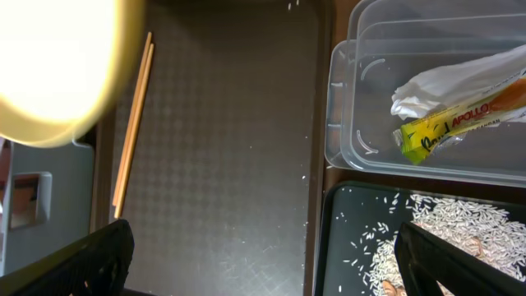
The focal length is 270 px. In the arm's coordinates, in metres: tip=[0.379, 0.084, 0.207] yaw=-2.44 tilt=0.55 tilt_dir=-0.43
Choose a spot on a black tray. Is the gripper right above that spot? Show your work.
Black tray: pixel (351, 201)
Where the gripper would land: (309, 189)
Error right in the picture ≈ 0.045 m
Error up in the picture ≈ -0.010 m
Picture right, in the arm's axes = (cos(yaw), sin(yaw)) = (cos(-2.44), sin(-2.44)) = (-0.764, -0.645)
Picture up, in the arm's axes = (-sin(yaw), cos(yaw)) = (0.645, -0.764)
Move = error right × picture right + error up × picture up = 0.045 × (-0.764, -0.645) + (-0.010) × (0.645, -0.764) = (-0.041, -0.021) m
Target = tip + move = (0.379, 0.084) + (-0.041, -0.021) = (0.338, 0.063) m
Length of the move = √((-0.041)² + (-0.021)²) = 0.046 m
Lined up (within 0.02 m)? 0.046 ≥ 0.02, so no
